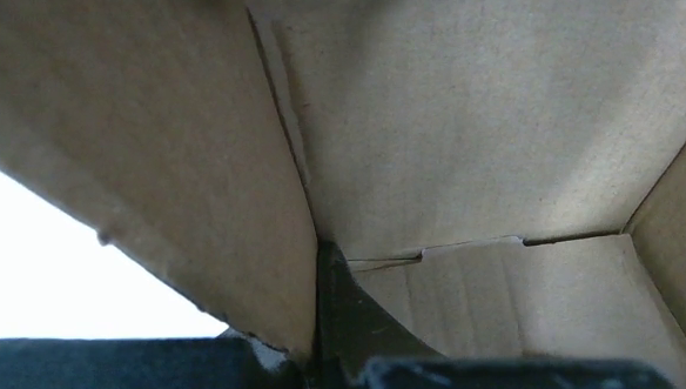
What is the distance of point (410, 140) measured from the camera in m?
0.14

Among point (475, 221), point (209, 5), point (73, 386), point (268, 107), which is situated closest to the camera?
point (73, 386)

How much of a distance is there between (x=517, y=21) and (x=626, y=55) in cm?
3.5

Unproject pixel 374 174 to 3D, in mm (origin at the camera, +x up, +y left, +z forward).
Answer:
(6, -9, 150)

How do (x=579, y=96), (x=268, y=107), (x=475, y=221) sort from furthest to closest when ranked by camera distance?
(x=475, y=221)
(x=579, y=96)
(x=268, y=107)

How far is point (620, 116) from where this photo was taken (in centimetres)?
14.8

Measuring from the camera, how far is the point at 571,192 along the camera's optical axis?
0.555 feet

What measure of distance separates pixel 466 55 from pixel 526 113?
2.9 cm

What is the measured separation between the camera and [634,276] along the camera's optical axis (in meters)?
0.19

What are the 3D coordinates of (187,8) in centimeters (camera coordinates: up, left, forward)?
(3.2, 2.7, 8.6)

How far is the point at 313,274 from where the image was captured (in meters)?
0.12

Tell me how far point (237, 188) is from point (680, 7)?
0.365ft

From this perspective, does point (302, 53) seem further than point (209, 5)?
Yes

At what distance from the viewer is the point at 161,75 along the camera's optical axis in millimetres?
75

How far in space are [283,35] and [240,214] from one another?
0.05 m

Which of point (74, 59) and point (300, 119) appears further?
point (300, 119)

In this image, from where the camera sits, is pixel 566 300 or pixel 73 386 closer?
pixel 73 386

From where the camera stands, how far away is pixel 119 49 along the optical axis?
67mm

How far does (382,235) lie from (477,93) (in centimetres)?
5.7

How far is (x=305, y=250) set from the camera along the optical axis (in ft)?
0.41

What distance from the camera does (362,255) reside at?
17.3 cm

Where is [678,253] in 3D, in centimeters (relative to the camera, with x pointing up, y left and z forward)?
(-2.0, -11.5, 17.8)

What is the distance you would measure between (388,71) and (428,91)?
0.042 feet
